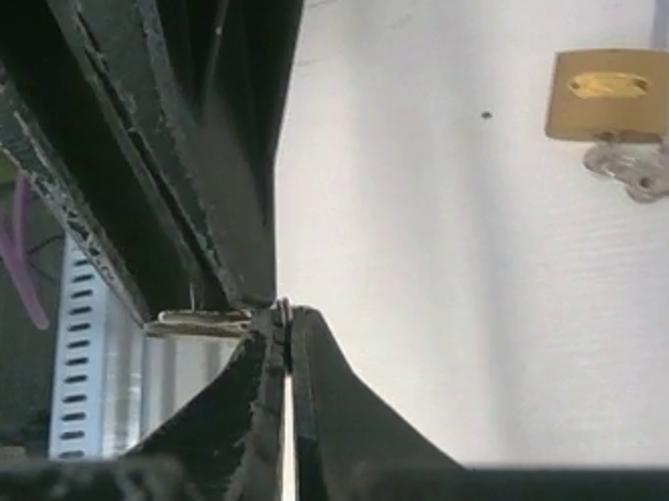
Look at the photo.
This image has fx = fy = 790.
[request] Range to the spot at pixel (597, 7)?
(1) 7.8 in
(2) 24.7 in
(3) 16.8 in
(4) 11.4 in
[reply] 3
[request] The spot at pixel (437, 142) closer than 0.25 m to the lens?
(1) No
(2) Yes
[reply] 1
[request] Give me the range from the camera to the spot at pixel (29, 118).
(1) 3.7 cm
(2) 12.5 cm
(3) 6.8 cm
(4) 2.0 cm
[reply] 2
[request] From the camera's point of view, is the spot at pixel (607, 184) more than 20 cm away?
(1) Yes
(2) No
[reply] 1
